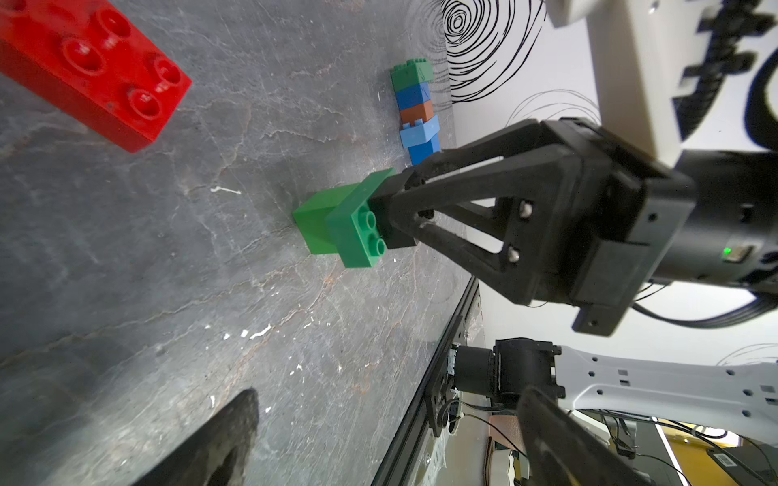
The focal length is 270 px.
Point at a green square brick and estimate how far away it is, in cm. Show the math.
Pixel: (349, 221)
Endpoints: (351, 267), (360, 183)
Apparent size = sqrt((360 - 351)**2 + (267 - 183)**2) = 84 px
Physical size ~ 4.8 cm
Distance from the camera = focal length * physical size / apparent size = 270 * 4.8 / 84 = 15.4 cm
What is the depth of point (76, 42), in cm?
7.9
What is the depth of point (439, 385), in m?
0.370
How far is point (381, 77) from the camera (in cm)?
29.6
